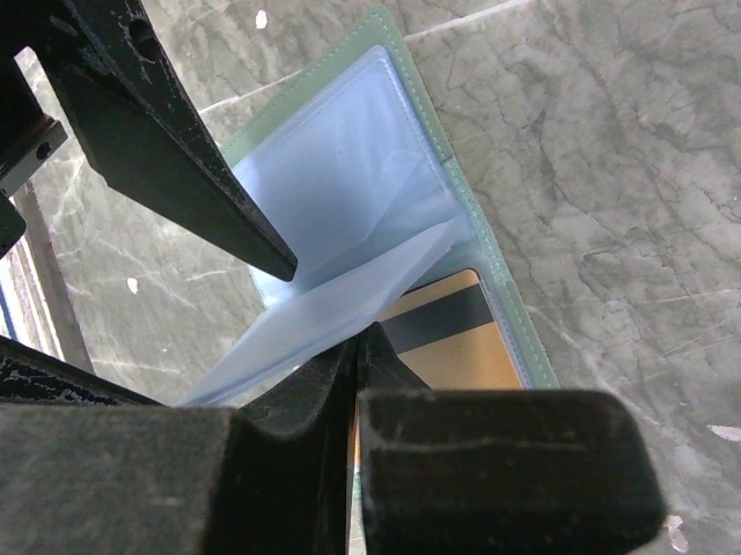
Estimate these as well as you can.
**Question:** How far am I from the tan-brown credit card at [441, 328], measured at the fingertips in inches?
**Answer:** About 1.0 inches.

